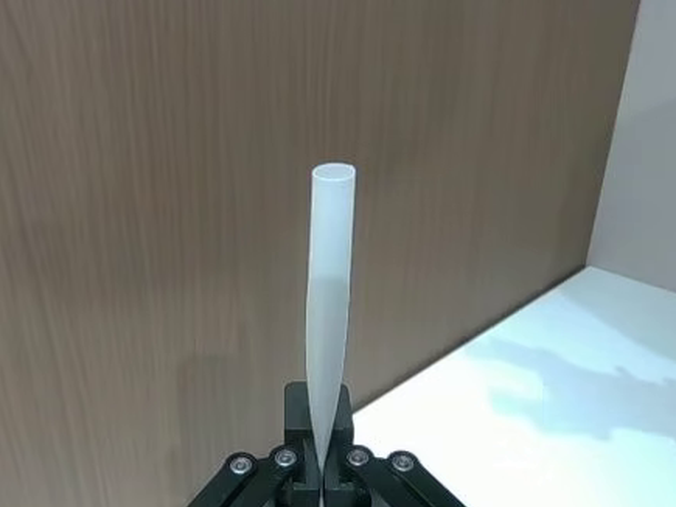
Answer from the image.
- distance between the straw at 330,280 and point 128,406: 0.249 m
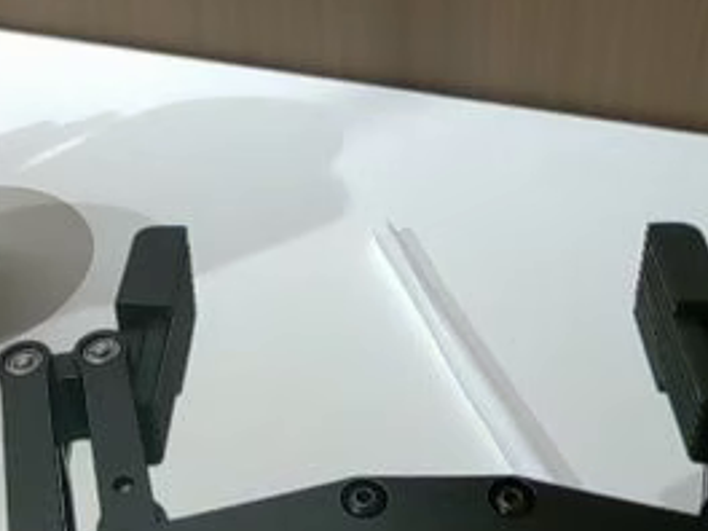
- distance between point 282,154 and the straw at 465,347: 0.126 m
